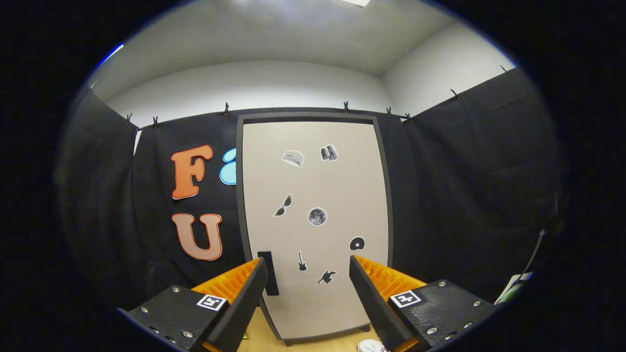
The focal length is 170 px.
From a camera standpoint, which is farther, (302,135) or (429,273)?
(429,273)

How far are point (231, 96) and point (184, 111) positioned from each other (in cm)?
45.3

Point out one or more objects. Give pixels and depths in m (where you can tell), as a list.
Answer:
- door handle (267, 272)
- shoe cabinet door (330, 201): 0.408 m
- white shoe (373, 351)

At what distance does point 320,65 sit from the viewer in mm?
1637

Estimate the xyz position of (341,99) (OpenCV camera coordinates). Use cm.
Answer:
(28.2, -87.4, 156.9)

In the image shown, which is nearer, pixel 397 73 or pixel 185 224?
pixel 185 224

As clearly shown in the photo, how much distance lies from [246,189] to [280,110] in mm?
860

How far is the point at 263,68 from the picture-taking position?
144.0cm

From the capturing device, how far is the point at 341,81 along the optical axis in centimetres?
164.6

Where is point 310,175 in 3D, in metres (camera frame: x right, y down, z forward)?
(-0.005, -0.002, 0.410)

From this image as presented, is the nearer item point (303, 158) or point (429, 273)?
point (303, 158)

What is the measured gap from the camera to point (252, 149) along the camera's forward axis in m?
0.393

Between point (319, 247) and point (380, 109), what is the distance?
5.864 feet

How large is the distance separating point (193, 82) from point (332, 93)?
142.7 cm

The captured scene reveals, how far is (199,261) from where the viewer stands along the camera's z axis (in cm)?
76.1

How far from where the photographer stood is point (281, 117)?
0.421m

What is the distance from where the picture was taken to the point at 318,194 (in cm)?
40.5

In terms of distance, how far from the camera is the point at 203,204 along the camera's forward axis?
32.05 inches
